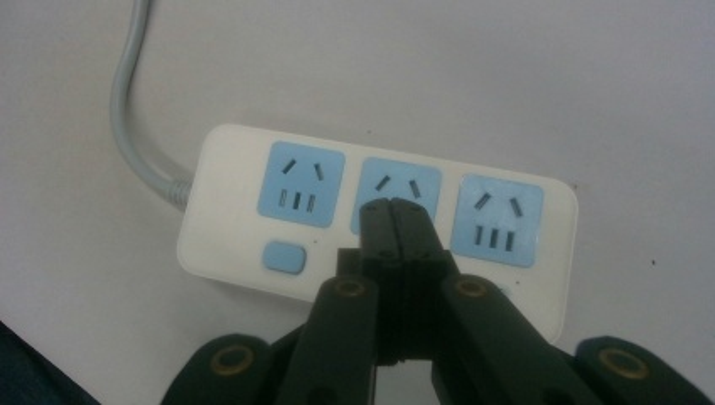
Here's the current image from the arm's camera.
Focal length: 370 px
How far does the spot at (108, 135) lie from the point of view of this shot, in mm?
204 mm.

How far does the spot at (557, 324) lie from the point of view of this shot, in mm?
141 mm.

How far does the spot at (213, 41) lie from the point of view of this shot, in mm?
207 mm.

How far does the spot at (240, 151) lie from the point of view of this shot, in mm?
164 mm.

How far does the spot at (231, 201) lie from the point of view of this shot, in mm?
161 mm.

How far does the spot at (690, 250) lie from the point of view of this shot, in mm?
168 mm.

